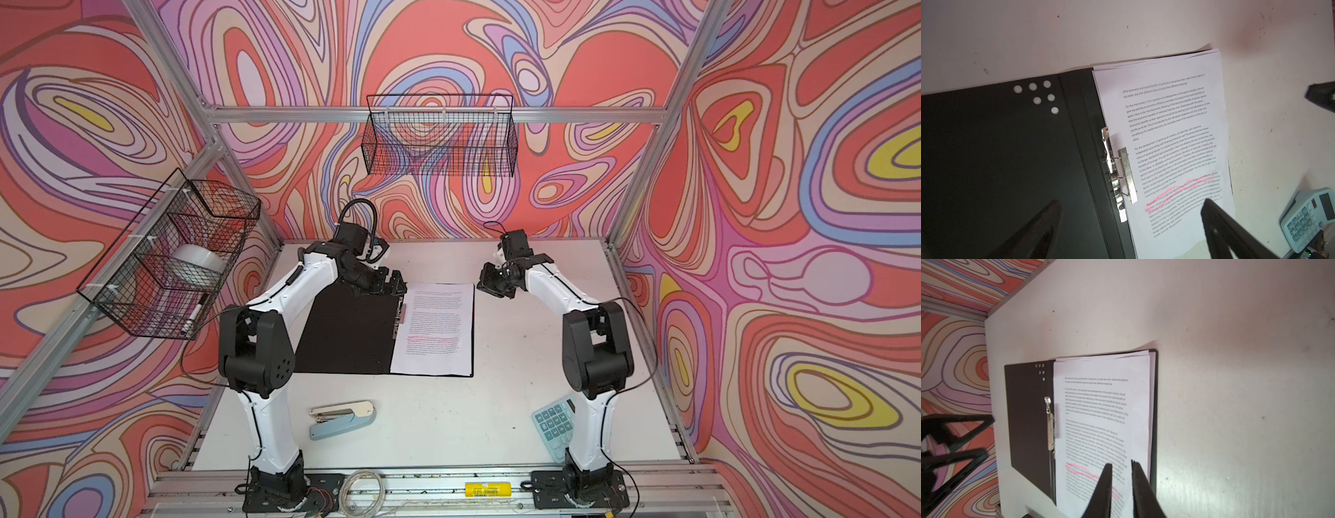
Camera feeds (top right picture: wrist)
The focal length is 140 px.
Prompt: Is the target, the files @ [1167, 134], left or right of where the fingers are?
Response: right

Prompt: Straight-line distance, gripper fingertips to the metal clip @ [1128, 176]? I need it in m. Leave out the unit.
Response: 0.099

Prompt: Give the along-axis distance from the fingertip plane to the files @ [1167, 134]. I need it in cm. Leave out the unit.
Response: 13.9

